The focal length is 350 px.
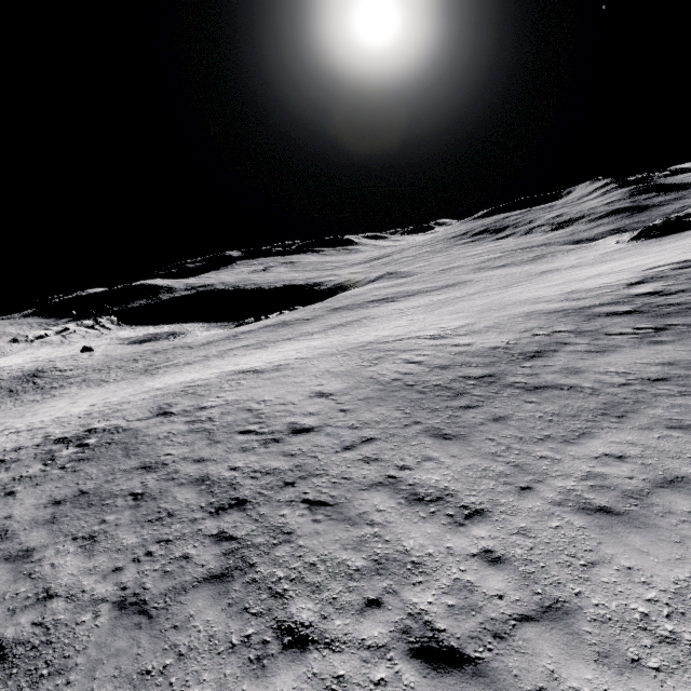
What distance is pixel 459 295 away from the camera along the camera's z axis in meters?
43.5

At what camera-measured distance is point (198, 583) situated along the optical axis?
694 cm

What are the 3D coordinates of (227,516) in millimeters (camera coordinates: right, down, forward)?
(-2965, 4291, 8664)

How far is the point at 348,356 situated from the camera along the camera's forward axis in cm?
2083

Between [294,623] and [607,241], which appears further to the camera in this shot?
[607,241]

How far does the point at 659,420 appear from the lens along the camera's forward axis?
8.91 meters

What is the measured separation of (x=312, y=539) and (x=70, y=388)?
4793cm

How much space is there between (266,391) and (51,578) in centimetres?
1019

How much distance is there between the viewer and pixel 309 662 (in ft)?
17.1

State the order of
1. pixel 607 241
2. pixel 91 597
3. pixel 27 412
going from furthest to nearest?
1. pixel 607 241
2. pixel 27 412
3. pixel 91 597

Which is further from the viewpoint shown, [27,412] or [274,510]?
[27,412]

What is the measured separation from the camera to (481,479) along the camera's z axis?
8.19 m

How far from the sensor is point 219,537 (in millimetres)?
8039

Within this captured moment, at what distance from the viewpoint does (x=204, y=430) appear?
13.8 m

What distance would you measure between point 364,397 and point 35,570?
10.4 m

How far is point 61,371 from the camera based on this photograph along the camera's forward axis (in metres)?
52.8

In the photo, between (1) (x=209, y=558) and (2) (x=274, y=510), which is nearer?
(1) (x=209, y=558)

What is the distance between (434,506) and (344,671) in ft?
11.5

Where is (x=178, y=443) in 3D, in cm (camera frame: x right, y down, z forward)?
(-633, 371, 1312)

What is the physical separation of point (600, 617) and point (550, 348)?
1193cm

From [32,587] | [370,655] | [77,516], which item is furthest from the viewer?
[77,516]

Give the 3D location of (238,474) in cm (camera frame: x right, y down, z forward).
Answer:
(-322, 387, 1036)

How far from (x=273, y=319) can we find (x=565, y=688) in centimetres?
6364
